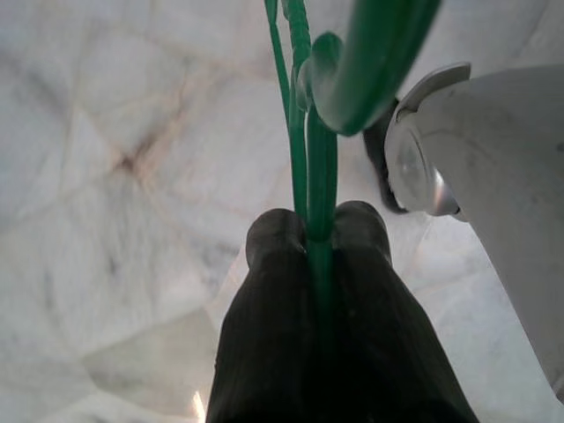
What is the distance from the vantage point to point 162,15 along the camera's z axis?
56.6 centimetres

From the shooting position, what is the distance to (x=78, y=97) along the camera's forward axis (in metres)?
0.625

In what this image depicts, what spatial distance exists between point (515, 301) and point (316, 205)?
5.04 inches

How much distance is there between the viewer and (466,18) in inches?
20.19

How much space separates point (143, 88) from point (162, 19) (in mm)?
115

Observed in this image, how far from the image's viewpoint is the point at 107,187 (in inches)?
26.16

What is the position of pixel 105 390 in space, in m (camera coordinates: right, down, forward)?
(-0.398, 0.404, 0.798)

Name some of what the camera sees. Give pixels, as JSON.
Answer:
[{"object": "green hanger", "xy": [319, 168]}]

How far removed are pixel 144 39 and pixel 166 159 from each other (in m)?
0.199

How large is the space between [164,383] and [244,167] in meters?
0.505

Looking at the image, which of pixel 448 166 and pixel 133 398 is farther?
pixel 133 398

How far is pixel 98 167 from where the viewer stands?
2.153 feet

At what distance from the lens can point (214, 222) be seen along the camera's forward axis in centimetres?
64.0

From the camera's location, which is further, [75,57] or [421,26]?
[75,57]

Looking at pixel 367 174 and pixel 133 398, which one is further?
pixel 133 398

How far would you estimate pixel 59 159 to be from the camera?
0.664 metres

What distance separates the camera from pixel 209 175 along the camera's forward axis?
0.630 meters

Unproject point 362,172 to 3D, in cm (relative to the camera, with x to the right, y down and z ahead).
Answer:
(13.7, -6.8, 59.4)
